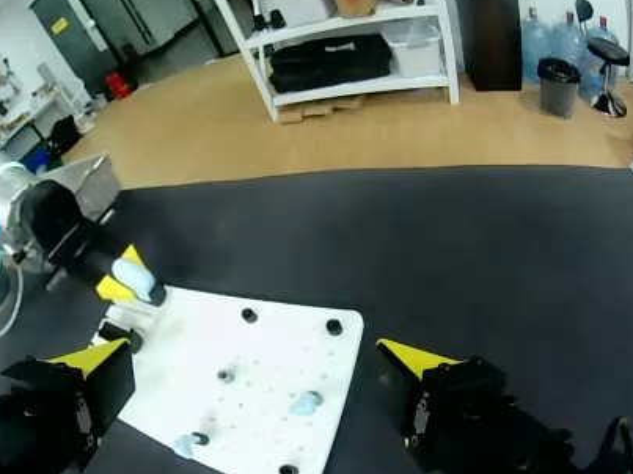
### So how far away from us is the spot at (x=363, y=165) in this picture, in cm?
154.6 cm.

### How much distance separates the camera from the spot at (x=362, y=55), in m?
1.688 m.

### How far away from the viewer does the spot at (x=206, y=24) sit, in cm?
311.6 cm.

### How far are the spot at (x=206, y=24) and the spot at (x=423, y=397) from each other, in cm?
412.5 cm.

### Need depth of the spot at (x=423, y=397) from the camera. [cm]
7.5 cm.

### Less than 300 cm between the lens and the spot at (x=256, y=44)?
Yes.

